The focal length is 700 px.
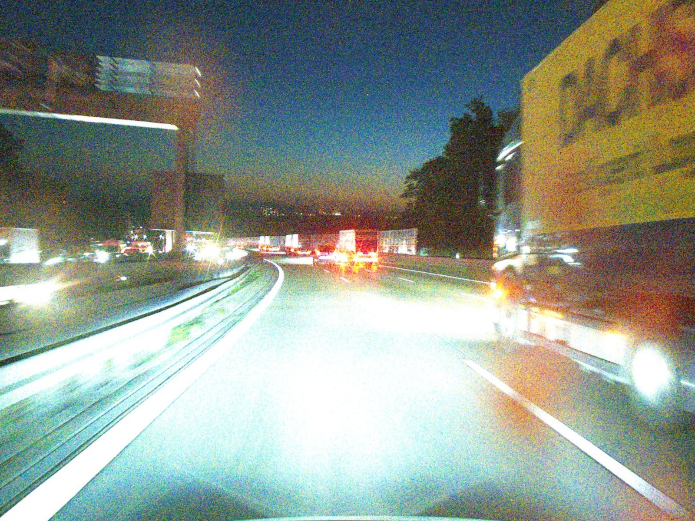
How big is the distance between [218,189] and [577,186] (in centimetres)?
1591

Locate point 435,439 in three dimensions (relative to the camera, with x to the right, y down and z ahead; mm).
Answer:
(744, 1444, 5952)

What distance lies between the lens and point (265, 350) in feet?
37.7

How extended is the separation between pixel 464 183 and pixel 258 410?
68.3 meters

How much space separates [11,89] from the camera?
20531mm

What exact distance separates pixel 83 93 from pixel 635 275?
18295mm

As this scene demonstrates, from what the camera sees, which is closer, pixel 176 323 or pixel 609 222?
pixel 609 222

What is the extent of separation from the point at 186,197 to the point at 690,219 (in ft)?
57.8

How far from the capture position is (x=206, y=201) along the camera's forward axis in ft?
73.8

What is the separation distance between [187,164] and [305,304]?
552cm

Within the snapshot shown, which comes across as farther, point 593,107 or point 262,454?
point 593,107

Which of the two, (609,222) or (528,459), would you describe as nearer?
(528,459)

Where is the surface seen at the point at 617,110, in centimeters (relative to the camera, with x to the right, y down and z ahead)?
(269, -143, 701)

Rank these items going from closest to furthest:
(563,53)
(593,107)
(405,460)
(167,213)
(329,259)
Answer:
(405,460) < (593,107) < (563,53) < (167,213) < (329,259)

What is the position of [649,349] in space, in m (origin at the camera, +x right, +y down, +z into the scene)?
(2.81, 0.79, 6.58)

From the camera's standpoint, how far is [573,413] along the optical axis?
22.7ft

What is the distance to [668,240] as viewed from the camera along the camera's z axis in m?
6.00

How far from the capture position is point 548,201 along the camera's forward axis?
9121mm

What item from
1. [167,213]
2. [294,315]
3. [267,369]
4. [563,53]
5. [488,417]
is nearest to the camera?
[488,417]

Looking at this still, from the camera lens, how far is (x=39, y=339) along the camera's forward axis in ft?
18.6

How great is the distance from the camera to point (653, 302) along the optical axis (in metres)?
7.97

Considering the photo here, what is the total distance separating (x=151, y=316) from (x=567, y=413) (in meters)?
5.43

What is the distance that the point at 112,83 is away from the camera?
20.6 m
